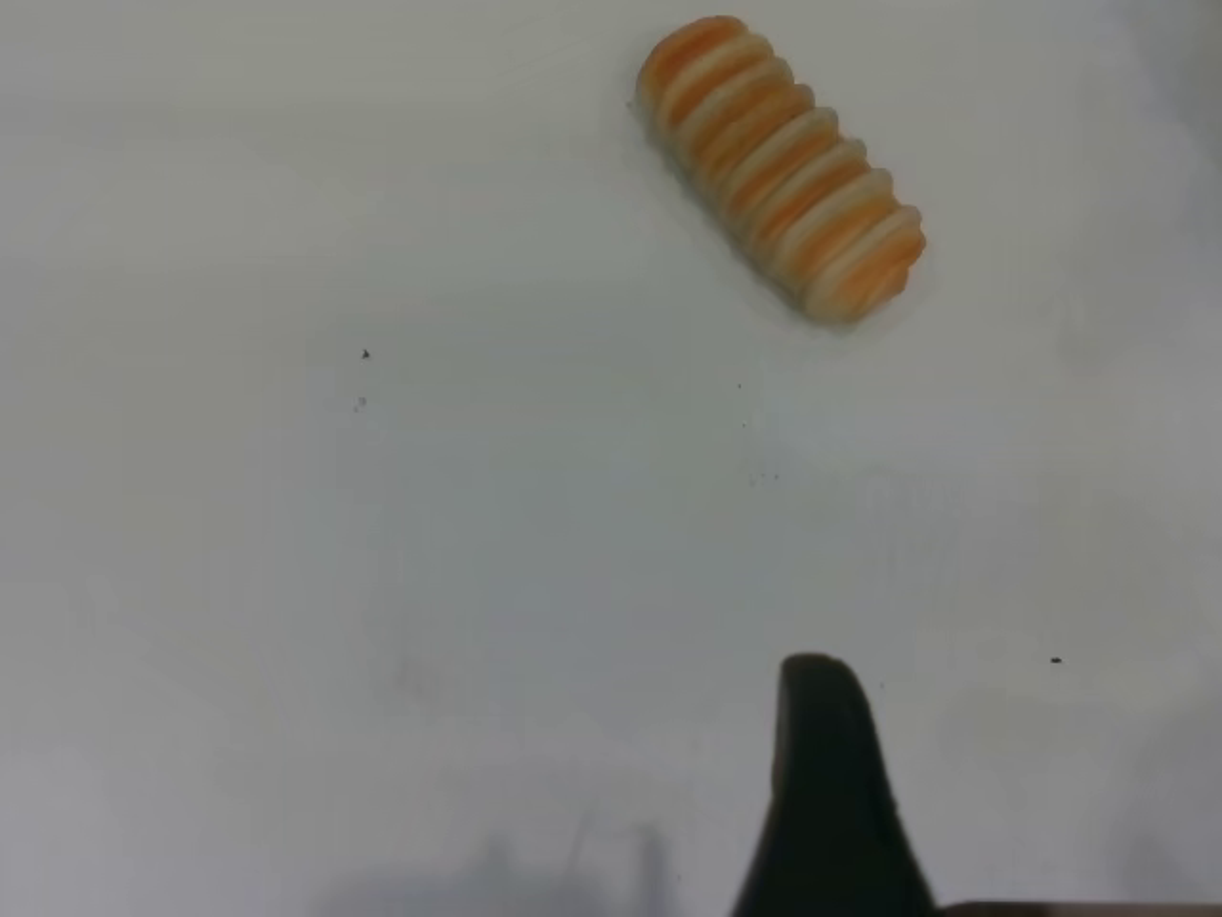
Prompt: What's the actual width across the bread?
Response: 6.2 centimeters.

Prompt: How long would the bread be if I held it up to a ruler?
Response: 14.6 centimeters.

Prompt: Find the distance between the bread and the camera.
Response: 47.2 centimeters.

